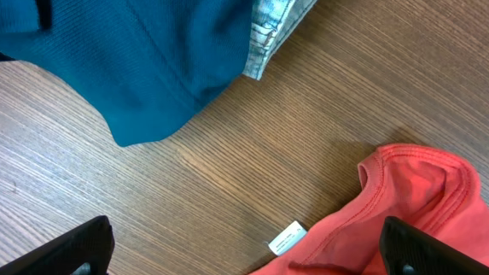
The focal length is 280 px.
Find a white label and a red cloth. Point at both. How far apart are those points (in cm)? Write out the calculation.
White label: at (294, 232), depth ≈ 23.5 cm
Red cloth: at (420, 182), depth ≈ 21.7 cm
Offset in the image plane ≈ 10.7 cm
Depth offset = 23.5 - 21.7 = 1.8 cm
Straight-line distance = √(offset in the image plane² + depth offset²) = √(10.7² + 1.8²) = 10.9 cm
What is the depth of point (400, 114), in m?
0.217
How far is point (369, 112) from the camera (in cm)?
21.7
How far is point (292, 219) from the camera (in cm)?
23.4
